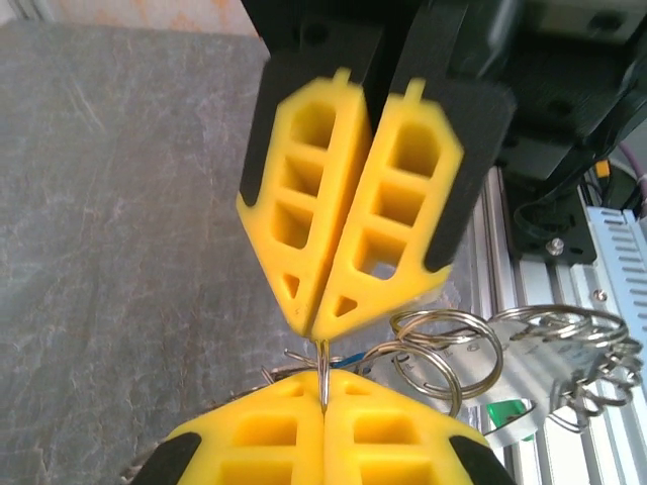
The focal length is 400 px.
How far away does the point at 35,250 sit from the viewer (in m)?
0.356

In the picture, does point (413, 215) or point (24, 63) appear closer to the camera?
point (413, 215)

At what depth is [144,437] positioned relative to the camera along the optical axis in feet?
0.859

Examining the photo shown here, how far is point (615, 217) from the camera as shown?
368 millimetres

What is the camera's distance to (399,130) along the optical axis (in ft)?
0.283

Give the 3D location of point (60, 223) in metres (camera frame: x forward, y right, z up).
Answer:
(0.374, -0.245, 0.019)

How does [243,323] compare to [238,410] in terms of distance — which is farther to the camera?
[243,323]

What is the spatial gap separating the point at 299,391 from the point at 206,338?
240mm

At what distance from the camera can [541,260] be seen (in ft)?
1.111

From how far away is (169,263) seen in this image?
13.61 inches

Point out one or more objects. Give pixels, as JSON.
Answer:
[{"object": "keyring", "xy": [325, 362]}, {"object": "green tag", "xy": [511, 414]}]

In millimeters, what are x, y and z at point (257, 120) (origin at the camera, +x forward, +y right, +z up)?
(98, -15, 30)

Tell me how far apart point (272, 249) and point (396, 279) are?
31mm

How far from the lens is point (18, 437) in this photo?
0.862ft

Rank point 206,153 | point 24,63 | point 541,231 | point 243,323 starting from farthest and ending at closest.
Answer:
1. point 24,63
2. point 206,153
3. point 541,231
4. point 243,323

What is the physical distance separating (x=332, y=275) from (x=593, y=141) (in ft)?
1.085

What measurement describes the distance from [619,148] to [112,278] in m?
0.517

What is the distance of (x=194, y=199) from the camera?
39.1cm
